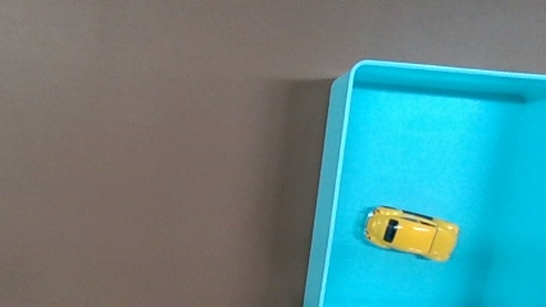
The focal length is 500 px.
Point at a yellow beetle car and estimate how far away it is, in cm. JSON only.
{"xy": [401, 230], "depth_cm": 54.8}
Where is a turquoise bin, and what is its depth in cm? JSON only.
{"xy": [478, 149], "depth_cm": 56.7}
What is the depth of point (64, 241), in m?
0.58
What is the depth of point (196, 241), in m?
0.58
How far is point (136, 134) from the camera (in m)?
0.56
